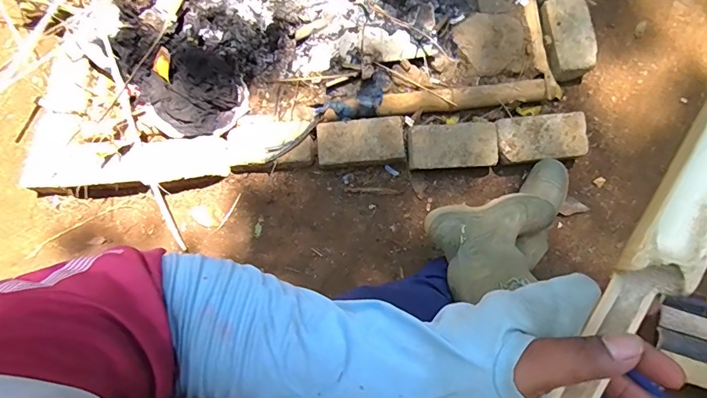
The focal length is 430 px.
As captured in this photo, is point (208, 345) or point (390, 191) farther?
point (390, 191)

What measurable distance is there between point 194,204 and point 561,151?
94.0 cm

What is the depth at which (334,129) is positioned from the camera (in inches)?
42.56

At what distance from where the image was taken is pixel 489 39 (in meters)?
1.10

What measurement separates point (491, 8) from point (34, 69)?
4.586ft

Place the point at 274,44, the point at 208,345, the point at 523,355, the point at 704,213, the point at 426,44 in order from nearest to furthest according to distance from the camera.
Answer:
the point at 523,355 < the point at 704,213 < the point at 208,345 < the point at 426,44 < the point at 274,44

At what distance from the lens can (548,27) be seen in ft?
3.73

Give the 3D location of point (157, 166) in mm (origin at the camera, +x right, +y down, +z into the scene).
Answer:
(-505, -84, 1101)

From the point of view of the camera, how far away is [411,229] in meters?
1.09

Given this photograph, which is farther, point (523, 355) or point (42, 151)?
point (42, 151)

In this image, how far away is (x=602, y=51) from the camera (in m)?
1.19

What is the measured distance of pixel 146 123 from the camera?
1148 millimetres

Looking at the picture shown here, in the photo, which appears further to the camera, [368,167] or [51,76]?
[51,76]

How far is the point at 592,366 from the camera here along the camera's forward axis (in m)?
0.21

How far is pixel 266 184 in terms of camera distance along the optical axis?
110.7 centimetres

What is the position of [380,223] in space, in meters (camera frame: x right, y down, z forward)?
(0.069, 0.062, 1.089)

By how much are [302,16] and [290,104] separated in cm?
28.0

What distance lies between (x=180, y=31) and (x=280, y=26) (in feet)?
0.98

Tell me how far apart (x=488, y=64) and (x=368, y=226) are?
51.5cm

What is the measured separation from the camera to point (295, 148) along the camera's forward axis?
106.6cm

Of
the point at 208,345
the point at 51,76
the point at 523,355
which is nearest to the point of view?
the point at 523,355

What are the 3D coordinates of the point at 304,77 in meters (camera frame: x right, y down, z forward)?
(-0.130, -0.325, 1.145)

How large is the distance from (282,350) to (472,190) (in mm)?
924
